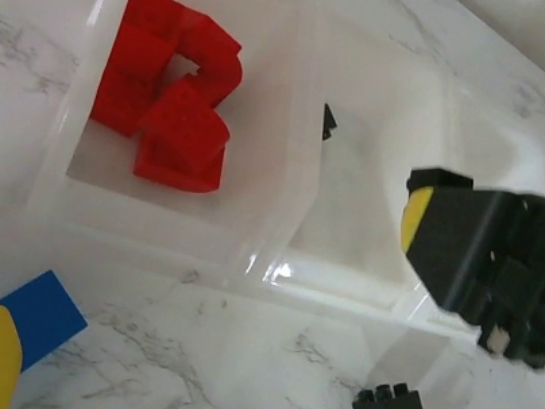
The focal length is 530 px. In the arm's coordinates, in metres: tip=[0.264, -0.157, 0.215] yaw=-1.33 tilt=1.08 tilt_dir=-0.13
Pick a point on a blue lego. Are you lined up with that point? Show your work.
Blue lego: pixel (46, 316)
Going straight down, the gripper lands at: (37, 384)
Gap right in the picture ≈ -0.008 m
Gap up in the picture ≈ 0.028 m
Picture right, in the arm's axes = (cos(yaw), sin(yaw)) = (cos(-1.33), sin(-1.33)) = (0.238, -0.971)
Picture up, in the arm's axes = (-sin(yaw), cos(yaw)) = (0.971, 0.238)
Move = gap right * picture right + gap up * picture up = -0.008 * (0.238, -0.971) + 0.028 * (0.971, 0.238) = (0.025, 0.014) m
Target = tip + move = (0.264, -0.157) + (0.025, 0.014) = (0.289, -0.143) m
Length of the move = sqrt(0.025^2 + 0.014^2) = 0.029 m
Lined up (within 0.02 m)? 0.029 >= 0.02, so no
